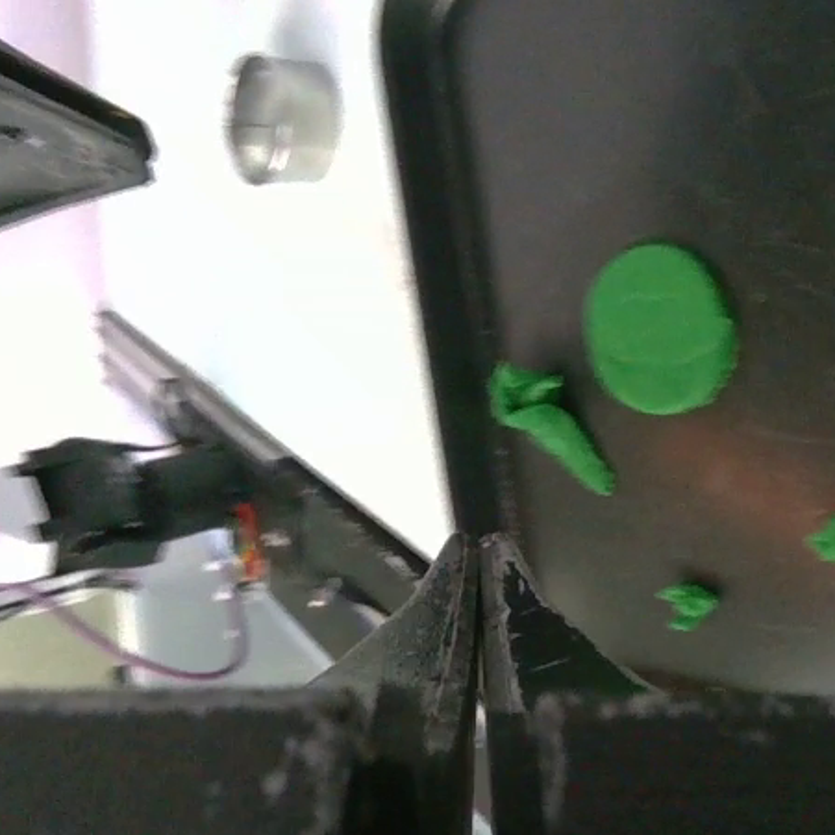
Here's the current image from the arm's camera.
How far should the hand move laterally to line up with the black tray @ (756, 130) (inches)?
Right by 3.6 in
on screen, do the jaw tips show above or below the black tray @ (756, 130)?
Below
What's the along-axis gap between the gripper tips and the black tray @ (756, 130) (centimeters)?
Approx. 16.5 cm
